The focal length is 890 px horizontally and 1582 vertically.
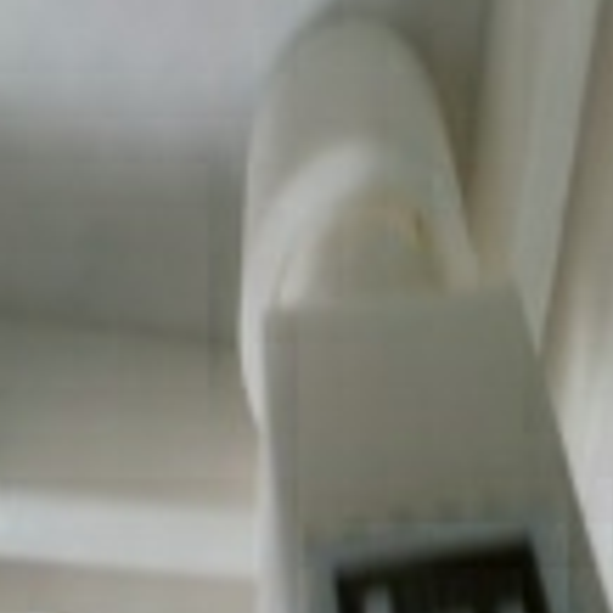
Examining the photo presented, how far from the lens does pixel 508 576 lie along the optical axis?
8.7 centimetres

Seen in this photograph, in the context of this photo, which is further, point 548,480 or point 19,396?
point 19,396

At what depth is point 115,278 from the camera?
151 millimetres

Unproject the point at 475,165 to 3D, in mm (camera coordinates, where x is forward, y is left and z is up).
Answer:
(144, -28, 13)

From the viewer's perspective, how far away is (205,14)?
0.457ft

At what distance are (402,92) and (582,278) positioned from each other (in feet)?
0.100

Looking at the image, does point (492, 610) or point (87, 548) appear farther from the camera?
point (87, 548)

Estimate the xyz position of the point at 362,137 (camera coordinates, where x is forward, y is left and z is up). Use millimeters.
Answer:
(123, -8, 13)

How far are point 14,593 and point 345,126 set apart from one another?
61 mm

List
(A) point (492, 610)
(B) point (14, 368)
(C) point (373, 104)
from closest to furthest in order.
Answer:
(A) point (492, 610), (C) point (373, 104), (B) point (14, 368)

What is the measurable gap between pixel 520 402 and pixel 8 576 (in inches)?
3.06

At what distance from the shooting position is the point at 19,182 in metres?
0.146

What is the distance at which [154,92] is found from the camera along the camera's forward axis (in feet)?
0.468

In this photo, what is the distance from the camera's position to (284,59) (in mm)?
140

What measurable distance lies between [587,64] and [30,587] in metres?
0.090

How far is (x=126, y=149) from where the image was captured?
0.476 feet

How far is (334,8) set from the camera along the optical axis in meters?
0.139

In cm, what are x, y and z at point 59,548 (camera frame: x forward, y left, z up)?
(13.4, 3.5, -2.0)

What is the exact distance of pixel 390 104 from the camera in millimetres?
128

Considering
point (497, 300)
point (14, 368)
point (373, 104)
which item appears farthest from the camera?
point (14, 368)

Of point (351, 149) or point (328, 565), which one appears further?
point (351, 149)

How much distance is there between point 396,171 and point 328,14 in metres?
0.025

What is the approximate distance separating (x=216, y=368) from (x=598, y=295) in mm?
64
